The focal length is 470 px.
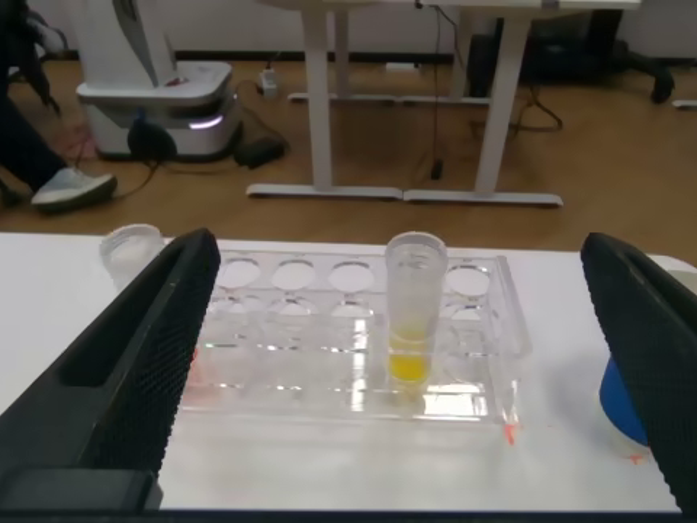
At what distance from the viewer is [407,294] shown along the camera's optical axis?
23.4cm

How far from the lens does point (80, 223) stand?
1.685m

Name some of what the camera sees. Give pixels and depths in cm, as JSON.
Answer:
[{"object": "yellow tube", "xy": [397, 249], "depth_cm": 23.3}]

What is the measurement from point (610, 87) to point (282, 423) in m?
3.000

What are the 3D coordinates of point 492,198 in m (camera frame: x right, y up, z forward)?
(0.534, 0.232, 1.721)

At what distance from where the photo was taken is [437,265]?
22.4 centimetres

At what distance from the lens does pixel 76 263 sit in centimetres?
42.2

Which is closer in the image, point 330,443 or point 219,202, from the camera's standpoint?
point 330,443

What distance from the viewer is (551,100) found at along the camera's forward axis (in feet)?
8.178

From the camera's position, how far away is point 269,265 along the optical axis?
12.22 inches

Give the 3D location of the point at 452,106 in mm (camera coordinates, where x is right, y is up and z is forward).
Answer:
(544, 806, 2447)

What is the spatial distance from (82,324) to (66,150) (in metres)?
2.125

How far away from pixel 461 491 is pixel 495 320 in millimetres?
99

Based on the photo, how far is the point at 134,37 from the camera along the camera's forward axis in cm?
179.5

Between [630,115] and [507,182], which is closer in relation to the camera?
[507,182]

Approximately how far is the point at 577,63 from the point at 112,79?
7.684ft

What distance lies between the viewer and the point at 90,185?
5.607 feet

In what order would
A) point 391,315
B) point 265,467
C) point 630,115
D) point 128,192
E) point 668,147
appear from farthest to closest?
point 630,115, point 668,147, point 128,192, point 265,467, point 391,315
